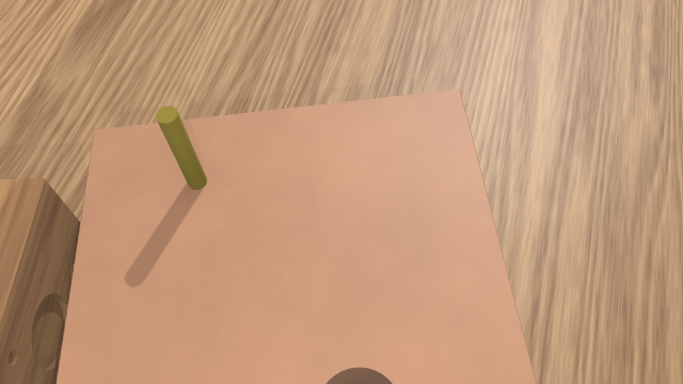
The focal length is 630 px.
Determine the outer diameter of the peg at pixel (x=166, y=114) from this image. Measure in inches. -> 0.4
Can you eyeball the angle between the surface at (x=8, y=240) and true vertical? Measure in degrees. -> 90
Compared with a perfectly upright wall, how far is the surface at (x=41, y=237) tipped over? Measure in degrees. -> 0
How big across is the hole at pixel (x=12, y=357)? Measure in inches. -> 0.3
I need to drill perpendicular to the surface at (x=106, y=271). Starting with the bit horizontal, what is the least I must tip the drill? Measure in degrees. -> 90
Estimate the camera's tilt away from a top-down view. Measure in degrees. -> 33
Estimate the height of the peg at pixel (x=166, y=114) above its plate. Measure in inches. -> 2.0
